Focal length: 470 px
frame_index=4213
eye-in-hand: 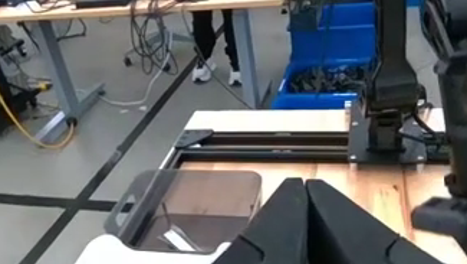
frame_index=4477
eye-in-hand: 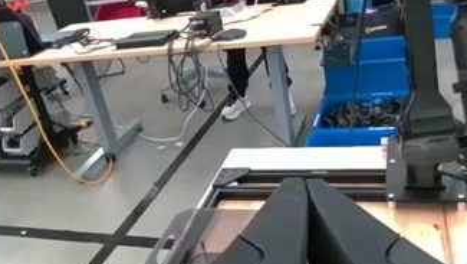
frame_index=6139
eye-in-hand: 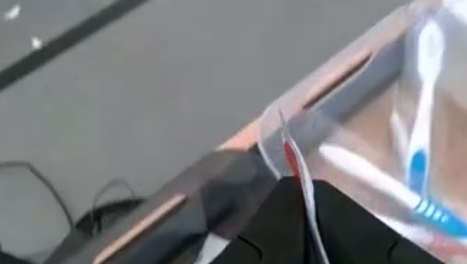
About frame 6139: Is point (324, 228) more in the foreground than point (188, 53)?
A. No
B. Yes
B
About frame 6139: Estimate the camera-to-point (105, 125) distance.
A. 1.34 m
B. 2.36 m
A
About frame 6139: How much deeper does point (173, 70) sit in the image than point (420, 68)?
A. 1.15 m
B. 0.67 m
A
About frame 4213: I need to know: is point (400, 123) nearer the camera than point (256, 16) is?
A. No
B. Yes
B
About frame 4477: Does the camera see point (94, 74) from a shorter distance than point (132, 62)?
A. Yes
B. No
A
